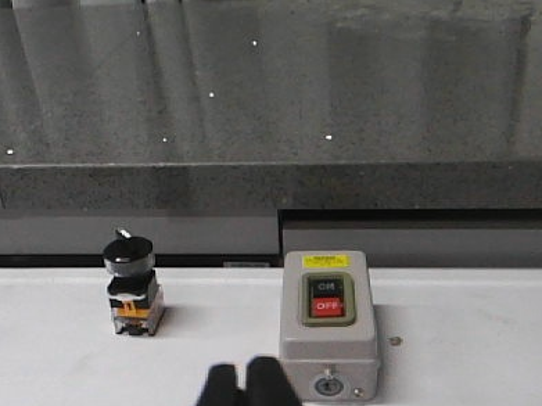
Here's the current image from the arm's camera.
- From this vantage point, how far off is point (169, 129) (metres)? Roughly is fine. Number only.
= 0.59
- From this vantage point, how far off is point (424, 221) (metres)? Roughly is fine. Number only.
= 0.54
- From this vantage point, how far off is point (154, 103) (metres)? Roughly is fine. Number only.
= 0.65
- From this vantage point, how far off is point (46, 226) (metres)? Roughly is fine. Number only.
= 0.57
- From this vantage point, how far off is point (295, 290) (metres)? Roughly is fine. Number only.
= 0.44
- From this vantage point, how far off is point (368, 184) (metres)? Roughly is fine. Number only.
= 0.51
